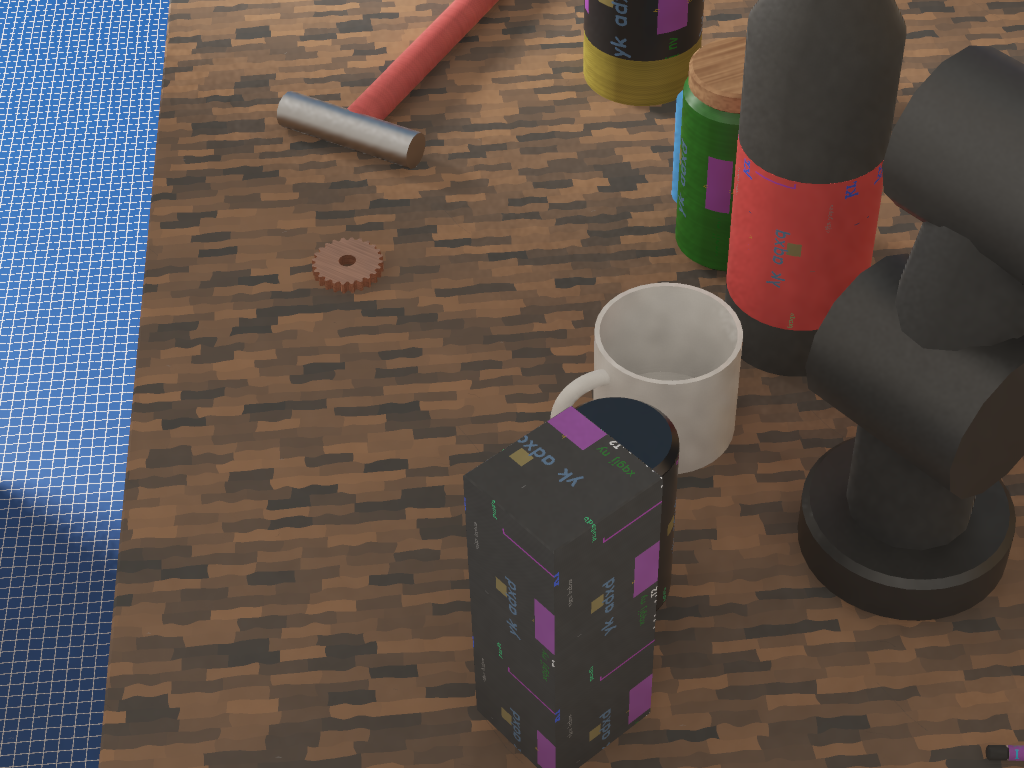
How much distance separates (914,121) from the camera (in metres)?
0.891

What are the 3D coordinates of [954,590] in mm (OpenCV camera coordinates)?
(241, 113, 1003)

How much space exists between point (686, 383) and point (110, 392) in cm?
128.9

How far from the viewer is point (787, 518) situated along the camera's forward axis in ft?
3.534

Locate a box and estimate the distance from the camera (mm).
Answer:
[563, 589], 843 mm

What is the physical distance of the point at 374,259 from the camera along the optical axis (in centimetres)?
123.6

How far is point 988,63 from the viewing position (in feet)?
2.927

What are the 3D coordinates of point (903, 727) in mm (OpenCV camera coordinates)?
(207, 182, 973)

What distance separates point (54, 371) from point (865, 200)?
1.387 metres

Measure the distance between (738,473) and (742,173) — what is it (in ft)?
0.586

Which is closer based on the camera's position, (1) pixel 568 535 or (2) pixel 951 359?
(1) pixel 568 535

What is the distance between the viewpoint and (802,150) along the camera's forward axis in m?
1.036

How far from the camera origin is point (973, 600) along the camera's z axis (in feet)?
3.342

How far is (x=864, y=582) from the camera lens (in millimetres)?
1008

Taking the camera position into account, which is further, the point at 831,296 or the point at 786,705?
the point at 831,296

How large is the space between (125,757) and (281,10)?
699 mm

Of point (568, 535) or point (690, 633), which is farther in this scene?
point (690, 633)

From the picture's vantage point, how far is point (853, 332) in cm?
94.7

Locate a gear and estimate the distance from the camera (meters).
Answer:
(347, 275), 1.225 meters
